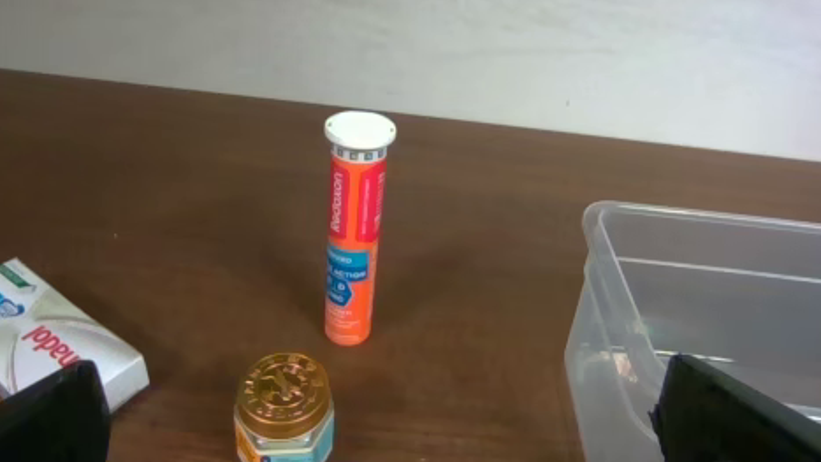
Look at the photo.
Input: Does the gold-capped jar appear somewhere other than left of the photo's centre?
A) yes
B) no
Output: B) no
Input: If the gold-capped jar were knocked straight sideways toward the closer of the photo's left and right edges, which edge would it head for, right or left?
A) right
B) left
Output: B) left
